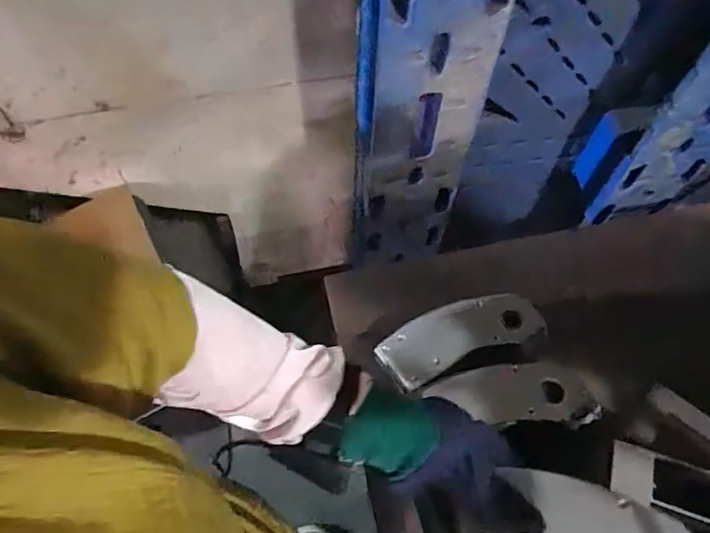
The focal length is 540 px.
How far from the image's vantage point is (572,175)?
1.043 m

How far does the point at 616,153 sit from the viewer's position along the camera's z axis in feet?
3.052

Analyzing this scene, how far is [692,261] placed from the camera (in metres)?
0.663

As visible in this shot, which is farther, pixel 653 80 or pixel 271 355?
pixel 653 80

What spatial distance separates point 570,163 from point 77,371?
972mm

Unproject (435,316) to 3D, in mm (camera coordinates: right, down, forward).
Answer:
(89, 55, 610)

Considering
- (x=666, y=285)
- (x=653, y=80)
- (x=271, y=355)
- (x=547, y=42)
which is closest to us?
(x=271, y=355)

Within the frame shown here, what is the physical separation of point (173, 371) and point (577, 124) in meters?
0.836

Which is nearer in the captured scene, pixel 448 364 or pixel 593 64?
pixel 448 364

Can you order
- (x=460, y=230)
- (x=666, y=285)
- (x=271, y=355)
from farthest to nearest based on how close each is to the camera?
(x=460, y=230) > (x=666, y=285) > (x=271, y=355)

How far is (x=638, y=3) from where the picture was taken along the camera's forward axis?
0.736m

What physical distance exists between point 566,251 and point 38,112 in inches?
29.81

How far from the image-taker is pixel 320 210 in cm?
117.4

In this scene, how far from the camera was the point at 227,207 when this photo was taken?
110.0 centimetres

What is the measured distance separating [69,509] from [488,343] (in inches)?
18.15

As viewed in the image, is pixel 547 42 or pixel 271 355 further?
pixel 547 42

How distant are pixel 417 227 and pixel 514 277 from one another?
0.255m

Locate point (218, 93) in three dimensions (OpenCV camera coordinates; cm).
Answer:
(-21.3, -26.9, 82.7)

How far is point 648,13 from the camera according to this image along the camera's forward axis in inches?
29.49

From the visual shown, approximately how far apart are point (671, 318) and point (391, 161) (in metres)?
0.407

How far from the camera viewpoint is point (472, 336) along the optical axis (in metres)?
0.599

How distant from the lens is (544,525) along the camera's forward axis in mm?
408

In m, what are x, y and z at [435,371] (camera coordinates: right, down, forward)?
(0.086, 0.111, 0.588)
